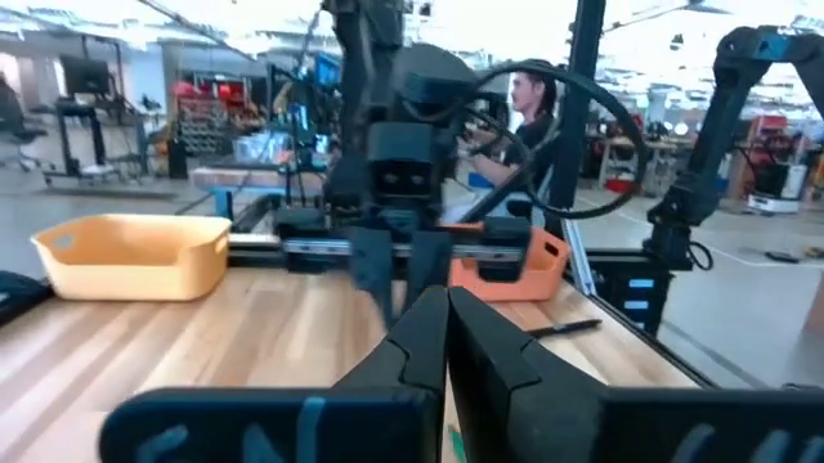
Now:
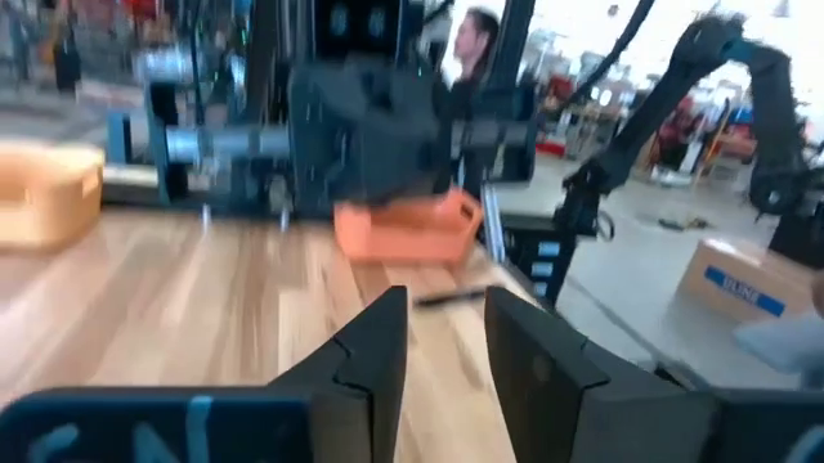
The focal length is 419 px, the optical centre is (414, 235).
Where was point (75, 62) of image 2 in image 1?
[182, 152]
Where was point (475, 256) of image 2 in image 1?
[565, 292]
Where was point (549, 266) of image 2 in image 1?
[643, 304]
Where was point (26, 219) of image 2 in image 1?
[177, 275]
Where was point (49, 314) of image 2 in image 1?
[199, 352]
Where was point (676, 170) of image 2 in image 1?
[778, 197]
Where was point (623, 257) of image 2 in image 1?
[727, 296]
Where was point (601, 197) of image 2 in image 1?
[692, 228]
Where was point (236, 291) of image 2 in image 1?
[345, 331]
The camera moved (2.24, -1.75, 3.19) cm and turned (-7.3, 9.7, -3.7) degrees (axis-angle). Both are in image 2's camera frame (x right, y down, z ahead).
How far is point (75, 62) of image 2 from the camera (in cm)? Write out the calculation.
In image 1: (182, 152)
Lens distortion: small
With the camera's turn undone = (182, 152) rotated by (7.3, -9.7, 3.7) degrees = (75, 61)
Shift in y = 61 - 62 = -1 px, too small to triangulate
Depth ≈ 415.1 cm
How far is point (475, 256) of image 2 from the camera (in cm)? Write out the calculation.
In image 1: (565, 292)
Lens distortion: small
With the camera's turn undone = (565, 292) rotated by (7.3, -9.7, 3.7) degrees = (486, 244)
Shift in y = 244 - 256 = -12 px
Pixels from centre = 244 - 235 = 9 px
Depth = (focal length × move down - pixels from centre × move ahead) / shift = (419 × (-1.75) - 9 × 3.19) / (-12) = (-733.25 - 28.71) / (-12) = -761.96 / (-12) = 63.5 cm
